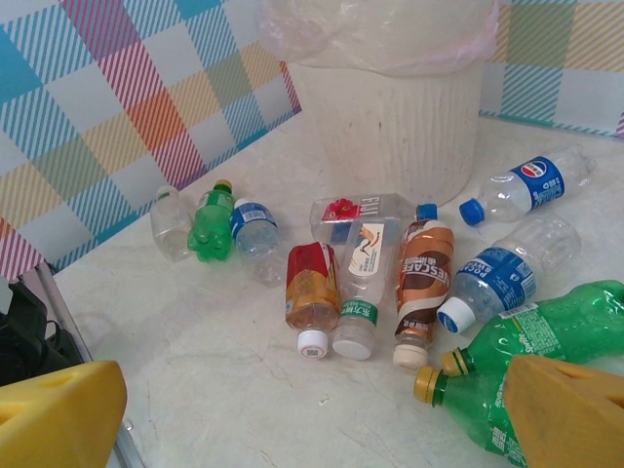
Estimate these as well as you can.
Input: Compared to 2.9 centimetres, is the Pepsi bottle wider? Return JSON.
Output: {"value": true}
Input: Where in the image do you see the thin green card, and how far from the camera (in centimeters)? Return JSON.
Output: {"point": null, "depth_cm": null}
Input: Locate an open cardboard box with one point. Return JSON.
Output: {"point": null}
